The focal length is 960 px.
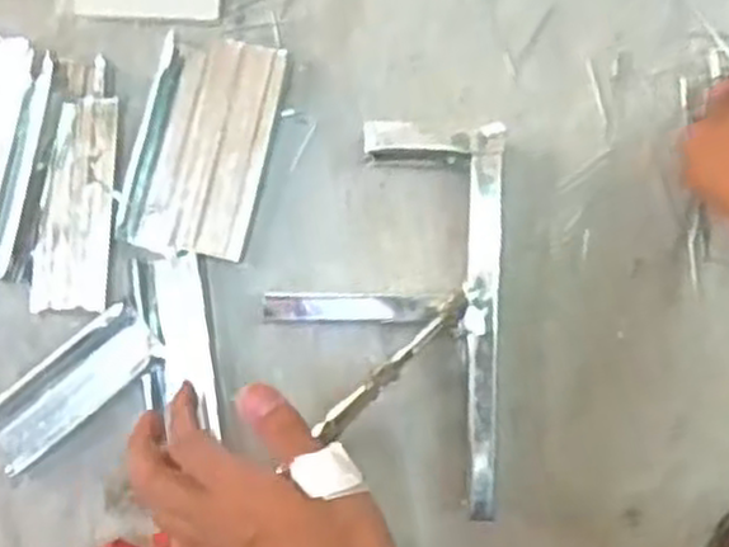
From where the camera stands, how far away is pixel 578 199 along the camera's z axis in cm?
63.8

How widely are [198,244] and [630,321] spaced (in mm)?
281

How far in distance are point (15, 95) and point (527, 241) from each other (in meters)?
0.34

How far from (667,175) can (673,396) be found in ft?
0.46

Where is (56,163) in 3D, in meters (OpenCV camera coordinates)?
(-0.198, -0.072, 0.605)

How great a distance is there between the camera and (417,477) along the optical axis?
61.8 centimetres

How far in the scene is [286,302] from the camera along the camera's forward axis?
59.5 cm

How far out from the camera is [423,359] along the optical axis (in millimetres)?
621

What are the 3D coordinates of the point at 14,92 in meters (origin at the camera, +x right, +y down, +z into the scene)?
(-0.221, -0.115, 0.595)

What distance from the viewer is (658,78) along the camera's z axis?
24.98 inches

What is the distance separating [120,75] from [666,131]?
34.6 cm

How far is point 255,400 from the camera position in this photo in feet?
1.50

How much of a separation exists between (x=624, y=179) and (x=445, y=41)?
0.14 metres

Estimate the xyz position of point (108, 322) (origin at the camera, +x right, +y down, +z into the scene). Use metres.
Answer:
(-0.167, 0.032, 0.608)

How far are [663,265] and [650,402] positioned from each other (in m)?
0.09

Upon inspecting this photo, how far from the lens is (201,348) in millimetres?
611

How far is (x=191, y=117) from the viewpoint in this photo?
617 mm

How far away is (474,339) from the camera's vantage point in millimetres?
580
